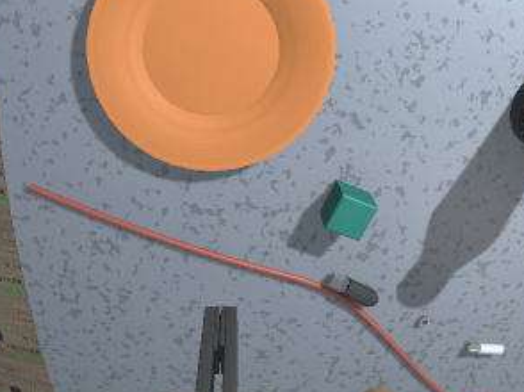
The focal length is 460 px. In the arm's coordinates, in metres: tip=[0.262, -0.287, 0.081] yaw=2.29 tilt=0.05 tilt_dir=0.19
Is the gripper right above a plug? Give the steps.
Plug: pixel (352, 289)
Going straight down, the gripper lands at: (235, 173)
Error right in the image: about 0.090 m
Error up in the image: about -0.095 m
Image right, in the arm's axes = (cos(yaw), sin(yaw)) = (cos(2.29), sin(2.29)) = (-0.659, 0.752)
Image up, in the arm's axes = (-sin(yaw), cos(yaw)) = (-0.752, -0.659)
Move = error right * image right + error up * image up = 0.090 * (-0.659, 0.752) + (-0.095) * (-0.752, -0.659) = (0.012, 0.130) m
Goal = tip + move = (0.262, -0.287) + (0.012, 0.130) = (0.274, -0.157) m
Distance to move = sqrt(0.012^2 + 0.130^2) = 0.131 m
Lined up (within 0.02 m)? 0.131 >= 0.02, so no
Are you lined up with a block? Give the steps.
Block: pixel (348, 211)
Going straight down, the gripper lands at: (235, 173)
Error right in the image: about 0.077 m
Error up in the image: about -0.017 m
Image right, in the arm's axes = (cos(yaw), sin(yaw)) = (cos(2.29), sin(2.29)) = (-0.659, 0.752)
Image up, in the arm's axes = (-sin(yaw), cos(yaw)) = (-0.752, -0.659)
Move = error right * image right + error up * image up = 0.077 * (-0.659, 0.752) + (-0.017) * (-0.752, -0.659) = (-0.038, 0.069) m
Goal = tip + move = (0.262, -0.287) + (-0.038, 0.069) = (0.224, -0.218) m
Distance to move = sqrt((-0.038)^2 + 0.069^2) = 0.079 m
Lined up (within 0.02 m)? 0.079 >= 0.02, so no
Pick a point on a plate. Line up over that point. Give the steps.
Plate: pixel (211, 47)
Going straight down, the gripper lands at: (235, 173)
Error right in the image: about -0.014 m
Error up in the image: about 0.091 m
Image right, in the arm's axes = (cos(yaw), sin(yaw)) = (cos(2.29), sin(2.29)) = (-0.659, 0.752)
Image up, in the arm's axes = (-sin(yaw), cos(yaw)) = (-0.752, -0.659)
Move = error right * image right + error up * image up = -0.014 * (-0.659, 0.752) + 0.091 * (-0.752, -0.659) = (-0.059, -0.070) m
Goal = tip + move = (0.262, -0.287) + (-0.059, -0.070) = (0.203, -0.357) m
Distance to move = sqrt((-0.059)^2 + (-0.070)^2) = 0.092 m
Lined up already (within 0.02 m)? 0.092 >= 0.02, so no
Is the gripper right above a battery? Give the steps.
Battery: pixel (483, 348)
Going straight down, the gripper lands at: (235, 173)
Error right in the image: about 0.236 m
Error up in the image: about -0.186 m
Image right, in the arm's axes = (cos(yaw), sin(yaw)) = (cos(2.29), sin(2.29)) = (-0.659, 0.752)
Image up, in the arm's axes = (-sin(yaw), cos(yaw)) = (-0.752, -0.659)
Move = error right * image right + error up * image up = 0.236 * (-0.659, 0.752) + (-0.186) * (-0.752, -0.659) = (-0.016, 0.300) m
Goal = tip + move = (0.262, -0.287) + (-0.016, 0.300) = (0.246, 0.013) m
Distance to move = sqrt((-0.016)^2 + 0.300^2) = 0.300 m
Lined up (within 0.02 m)? 0.300 >= 0.02, so no
